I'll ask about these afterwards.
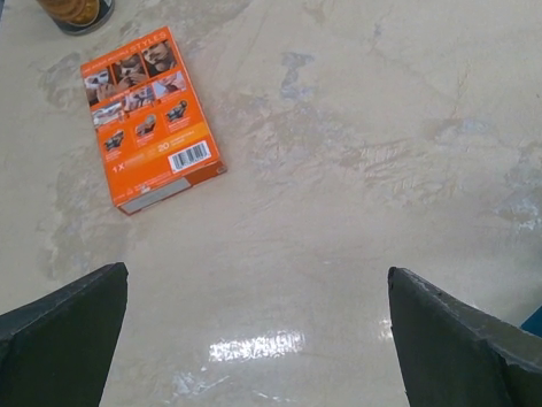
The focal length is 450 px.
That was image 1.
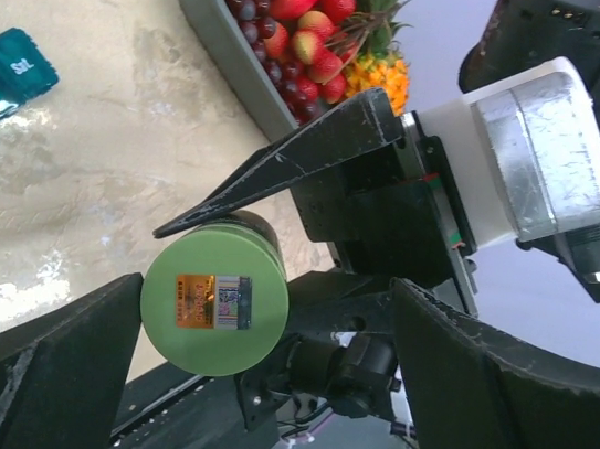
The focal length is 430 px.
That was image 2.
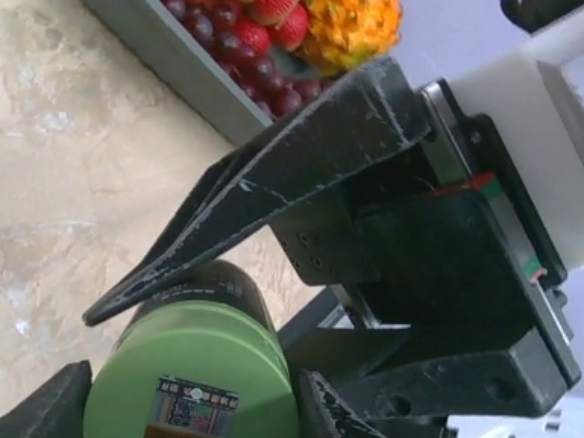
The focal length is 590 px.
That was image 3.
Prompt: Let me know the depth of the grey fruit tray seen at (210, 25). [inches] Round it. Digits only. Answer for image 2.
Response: 15

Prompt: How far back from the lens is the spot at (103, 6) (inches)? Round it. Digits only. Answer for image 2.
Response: 13

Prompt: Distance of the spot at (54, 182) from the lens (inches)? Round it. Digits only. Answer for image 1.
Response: 17

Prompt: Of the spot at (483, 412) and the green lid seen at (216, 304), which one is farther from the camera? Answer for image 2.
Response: green lid seen at (216, 304)

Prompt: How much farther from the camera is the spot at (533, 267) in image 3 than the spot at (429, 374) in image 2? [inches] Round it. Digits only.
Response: 2

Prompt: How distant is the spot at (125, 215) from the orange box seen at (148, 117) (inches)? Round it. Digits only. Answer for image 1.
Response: 4

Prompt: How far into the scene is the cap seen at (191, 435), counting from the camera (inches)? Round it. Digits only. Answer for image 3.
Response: 5

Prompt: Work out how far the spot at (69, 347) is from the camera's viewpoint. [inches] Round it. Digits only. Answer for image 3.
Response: 14

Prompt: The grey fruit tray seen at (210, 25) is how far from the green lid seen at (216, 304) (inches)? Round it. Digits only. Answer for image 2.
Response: 13

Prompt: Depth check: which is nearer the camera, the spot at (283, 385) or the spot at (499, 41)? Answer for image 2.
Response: spot at (499, 41)

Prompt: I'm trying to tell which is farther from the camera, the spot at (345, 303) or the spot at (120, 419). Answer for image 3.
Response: spot at (345, 303)

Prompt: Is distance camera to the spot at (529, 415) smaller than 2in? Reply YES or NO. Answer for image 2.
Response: NO

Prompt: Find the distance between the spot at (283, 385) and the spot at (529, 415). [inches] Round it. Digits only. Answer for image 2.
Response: 19

